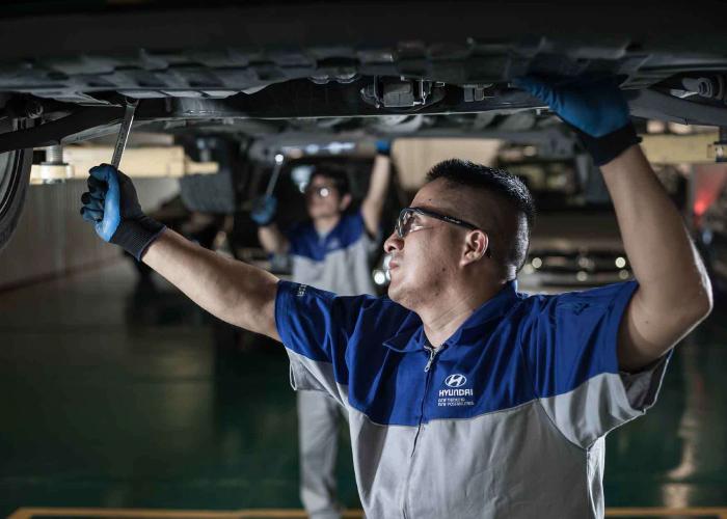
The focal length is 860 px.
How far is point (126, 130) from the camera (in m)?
2.05
